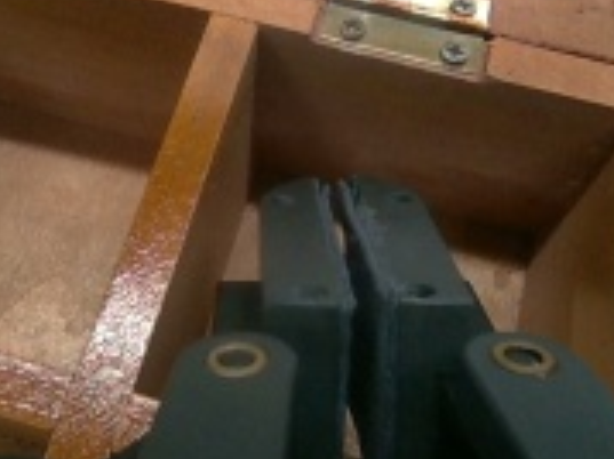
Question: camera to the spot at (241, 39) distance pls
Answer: 4.3 in.

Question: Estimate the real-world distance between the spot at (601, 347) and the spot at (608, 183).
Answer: 1.1 in.

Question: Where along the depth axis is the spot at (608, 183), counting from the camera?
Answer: 4.6 in.

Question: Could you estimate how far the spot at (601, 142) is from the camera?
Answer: 4.6 in.

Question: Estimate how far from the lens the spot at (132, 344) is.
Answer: 3.6 in.

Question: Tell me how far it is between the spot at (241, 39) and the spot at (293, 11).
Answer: 0.4 in.

